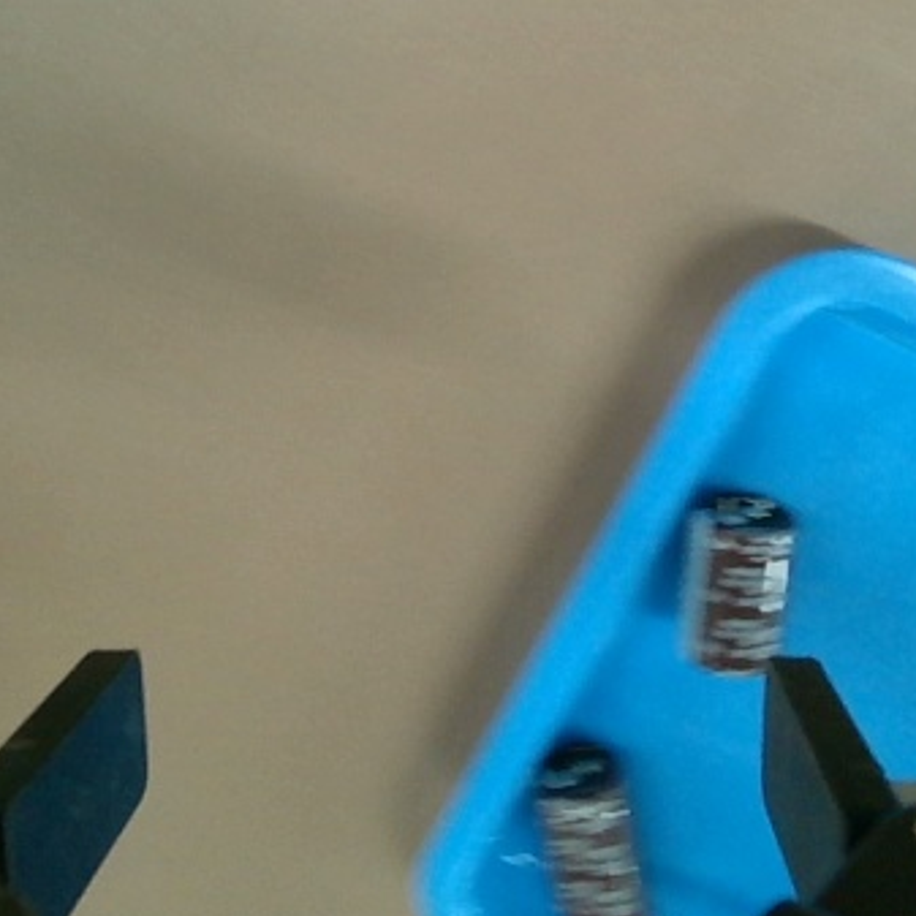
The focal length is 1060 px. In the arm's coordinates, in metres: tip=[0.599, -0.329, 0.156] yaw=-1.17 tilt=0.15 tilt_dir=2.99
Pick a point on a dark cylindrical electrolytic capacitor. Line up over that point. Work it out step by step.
Dark cylindrical electrolytic capacitor: at (580, 792)
Where the gripper would land: (526, 406)
Gap right in the picture ≈ 0.016 m
Gap up in the picture ≈ -0.115 m
Picture right, in the arm's axes = (cos(yaw), sin(yaw)) = (cos(-1.17), sin(-1.17)) = (0.390, -0.921)
Picture up, in the arm's axes = (-sin(yaw), cos(yaw)) = (0.921, 0.390)
Move = gap right × picture right + gap up × picture up = 0.016 × (0.390, -0.921) + (-0.115) × (0.921, 0.390) = (-0.100, -0.060) m
Goal = tip + move = (0.599, -0.329) + (-0.100, -0.060) = (0.499, -0.389) m
Distance to move = √((-0.100)² + (-0.060)²) = 0.117 m
Lined up before moving (within 0.02 m)? 0.117 ≥ 0.02, so no
